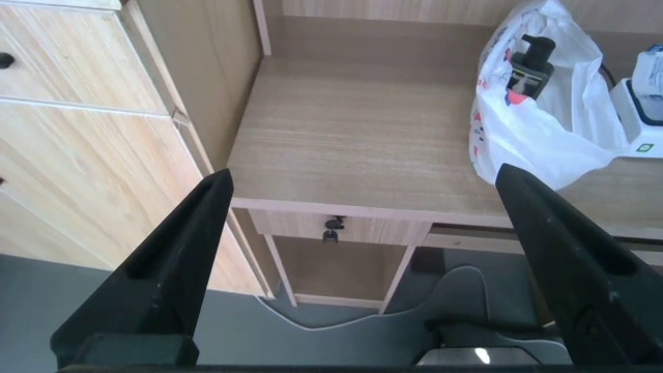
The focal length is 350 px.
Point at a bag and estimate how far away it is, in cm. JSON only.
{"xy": [555, 135], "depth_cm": 40.8}
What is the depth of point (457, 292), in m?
1.13
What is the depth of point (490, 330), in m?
1.06
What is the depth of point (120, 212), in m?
0.68
